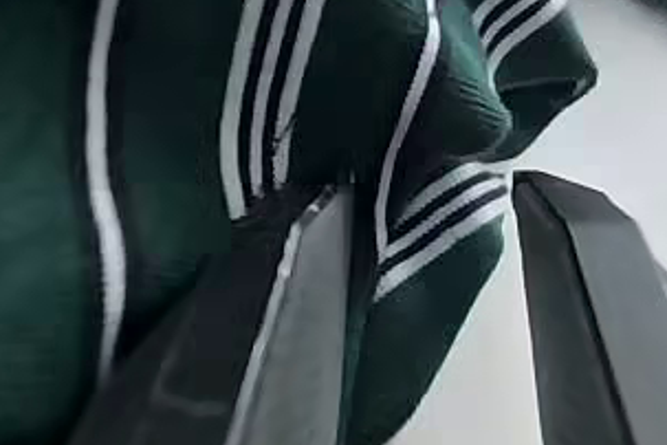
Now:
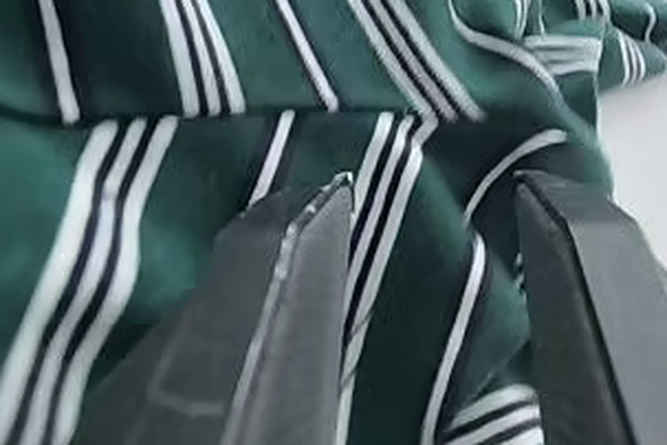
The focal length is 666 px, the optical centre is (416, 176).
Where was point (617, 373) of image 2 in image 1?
on the gripper
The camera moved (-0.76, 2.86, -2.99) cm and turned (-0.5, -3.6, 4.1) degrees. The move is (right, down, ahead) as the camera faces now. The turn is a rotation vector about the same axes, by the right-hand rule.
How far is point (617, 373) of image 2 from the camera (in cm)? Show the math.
Match in image 1: it moves with the camera, so can't triangulate
Depth ≈ 6.0 cm
